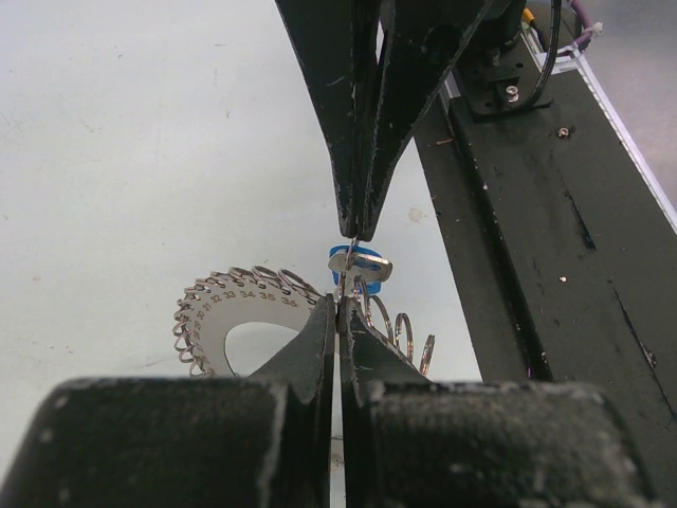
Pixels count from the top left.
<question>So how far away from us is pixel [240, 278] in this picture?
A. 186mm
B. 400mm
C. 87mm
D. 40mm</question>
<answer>A. 186mm</answer>
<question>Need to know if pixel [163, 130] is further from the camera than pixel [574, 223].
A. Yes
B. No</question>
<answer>A. Yes</answer>
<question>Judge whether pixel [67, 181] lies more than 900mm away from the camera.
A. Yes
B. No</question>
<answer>B. No</answer>
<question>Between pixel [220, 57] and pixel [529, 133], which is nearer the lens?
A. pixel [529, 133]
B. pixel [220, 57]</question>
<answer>A. pixel [529, 133]</answer>
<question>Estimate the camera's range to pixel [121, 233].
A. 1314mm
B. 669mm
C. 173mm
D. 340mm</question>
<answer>D. 340mm</answer>
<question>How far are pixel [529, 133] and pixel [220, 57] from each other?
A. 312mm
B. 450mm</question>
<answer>A. 312mm</answer>
